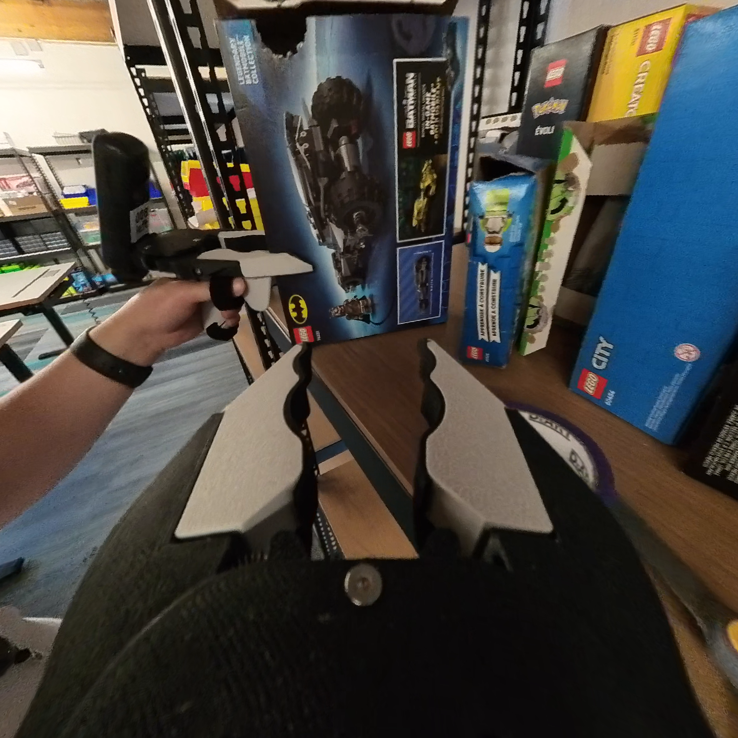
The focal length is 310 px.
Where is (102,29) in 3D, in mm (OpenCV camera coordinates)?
(-3363, -4285, 3907)

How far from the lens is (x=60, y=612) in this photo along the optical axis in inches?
47.24

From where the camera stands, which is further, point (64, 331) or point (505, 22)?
point (64, 331)

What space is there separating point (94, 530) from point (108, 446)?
0.64 meters

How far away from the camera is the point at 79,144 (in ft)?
13.19

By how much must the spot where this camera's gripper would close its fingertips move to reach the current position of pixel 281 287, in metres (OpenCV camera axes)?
(-0.086, -0.068, 0.156)

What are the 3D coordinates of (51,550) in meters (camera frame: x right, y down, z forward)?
(-1.443, 0.826, 1.408)

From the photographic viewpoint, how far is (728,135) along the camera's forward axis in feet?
0.48

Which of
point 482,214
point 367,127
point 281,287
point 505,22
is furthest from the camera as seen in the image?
point 505,22

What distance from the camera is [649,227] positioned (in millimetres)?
183

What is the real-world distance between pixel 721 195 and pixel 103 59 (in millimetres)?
6547

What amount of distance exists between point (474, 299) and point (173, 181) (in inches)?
66.57

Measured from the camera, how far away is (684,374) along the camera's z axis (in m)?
0.19

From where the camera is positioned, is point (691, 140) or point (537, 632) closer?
point (537, 632)

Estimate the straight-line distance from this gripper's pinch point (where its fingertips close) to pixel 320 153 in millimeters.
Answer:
197

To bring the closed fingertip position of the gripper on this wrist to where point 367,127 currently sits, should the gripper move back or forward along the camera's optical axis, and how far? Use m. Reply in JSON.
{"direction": "forward", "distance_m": 0.099}

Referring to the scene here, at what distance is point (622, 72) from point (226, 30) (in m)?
0.35

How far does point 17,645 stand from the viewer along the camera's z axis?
0.569ft

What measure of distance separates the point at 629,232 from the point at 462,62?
0.19 metres

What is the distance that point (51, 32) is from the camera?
3.70m

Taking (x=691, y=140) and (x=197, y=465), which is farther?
(x=691, y=140)

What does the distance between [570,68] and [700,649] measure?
47.1 centimetres

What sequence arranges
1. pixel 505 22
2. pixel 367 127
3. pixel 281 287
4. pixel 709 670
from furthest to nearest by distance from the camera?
pixel 505 22 > pixel 281 287 > pixel 367 127 > pixel 709 670

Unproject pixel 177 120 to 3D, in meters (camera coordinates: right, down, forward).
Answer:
(-1.522, -1.970, 2.455)

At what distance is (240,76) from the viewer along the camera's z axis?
0.22 meters

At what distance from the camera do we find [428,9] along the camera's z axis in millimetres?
229

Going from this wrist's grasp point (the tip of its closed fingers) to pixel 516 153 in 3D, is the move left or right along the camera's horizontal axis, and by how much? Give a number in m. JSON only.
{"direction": "right", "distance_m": 0.190}
